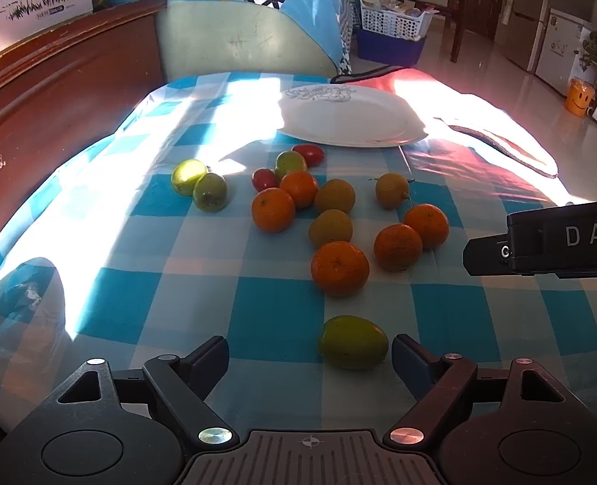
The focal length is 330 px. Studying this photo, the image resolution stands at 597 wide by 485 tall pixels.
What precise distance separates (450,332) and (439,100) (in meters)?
0.355

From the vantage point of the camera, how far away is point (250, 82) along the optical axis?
19.15 inches

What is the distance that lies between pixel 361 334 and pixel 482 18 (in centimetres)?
489.6

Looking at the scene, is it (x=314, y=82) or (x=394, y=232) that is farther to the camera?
(x=314, y=82)

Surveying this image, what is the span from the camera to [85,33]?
0.875 ft

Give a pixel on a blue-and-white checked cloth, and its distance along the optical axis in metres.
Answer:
(268, 310), 0.195 metres

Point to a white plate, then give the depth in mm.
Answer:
(351, 115), 380 mm

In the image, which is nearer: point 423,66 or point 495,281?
point 495,281

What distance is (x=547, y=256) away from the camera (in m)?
0.082

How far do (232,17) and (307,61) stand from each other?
0.153m

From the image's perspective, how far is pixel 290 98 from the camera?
403mm

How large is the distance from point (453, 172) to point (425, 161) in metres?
0.031

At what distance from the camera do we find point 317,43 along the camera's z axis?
470 millimetres

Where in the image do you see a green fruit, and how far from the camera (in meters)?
[353,341], 0.158 meters

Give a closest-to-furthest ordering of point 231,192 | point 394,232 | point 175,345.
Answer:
point 175,345
point 394,232
point 231,192

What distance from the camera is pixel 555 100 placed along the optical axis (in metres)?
1.730

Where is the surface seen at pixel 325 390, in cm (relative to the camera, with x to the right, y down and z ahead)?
(1.4, 7.8, 16.0)

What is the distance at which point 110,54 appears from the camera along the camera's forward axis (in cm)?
34.5

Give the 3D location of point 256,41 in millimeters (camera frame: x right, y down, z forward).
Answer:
(-75, -343, 478)

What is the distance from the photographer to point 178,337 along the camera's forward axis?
0.182 meters
